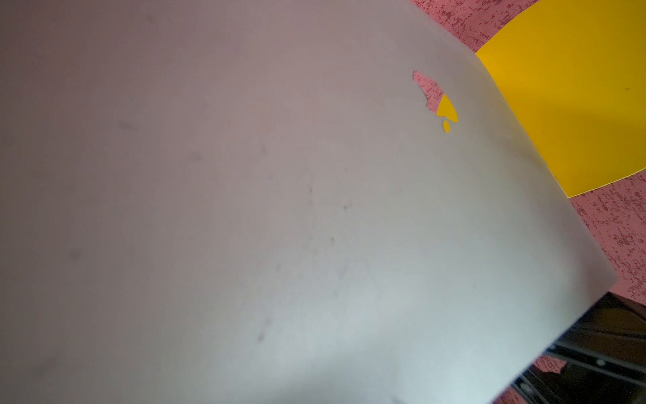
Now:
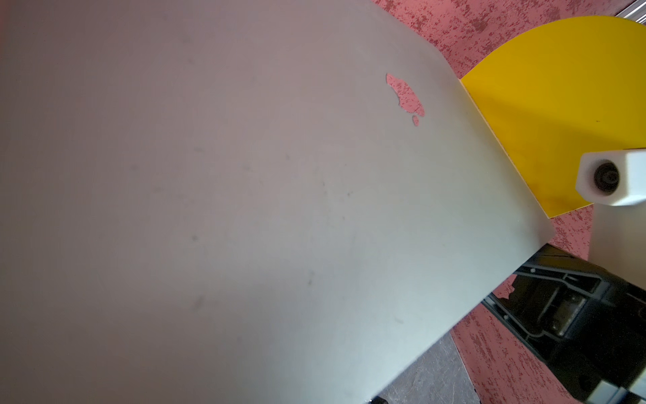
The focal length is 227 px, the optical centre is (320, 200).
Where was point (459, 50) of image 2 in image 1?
[474, 25]
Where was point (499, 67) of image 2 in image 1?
[517, 37]
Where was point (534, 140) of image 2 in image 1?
[554, 114]
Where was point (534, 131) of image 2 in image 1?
[554, 103]
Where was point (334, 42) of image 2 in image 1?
out of view
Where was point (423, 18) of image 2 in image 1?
out of view
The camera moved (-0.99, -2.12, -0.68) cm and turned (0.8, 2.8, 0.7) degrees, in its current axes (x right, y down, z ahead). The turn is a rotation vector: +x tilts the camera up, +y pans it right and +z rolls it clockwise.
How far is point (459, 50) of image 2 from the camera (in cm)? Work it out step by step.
Same point in image 1: (474, 25)
Lens distortion: small, but non-square pixels can throw off triangulation
Depth ≈ 37.0 cm
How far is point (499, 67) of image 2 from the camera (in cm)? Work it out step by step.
Same point in image 1: (517, 37)
Lens distortion: small, but non-square pixels can throw off triangulation
Depth ≈ 28.8 cm
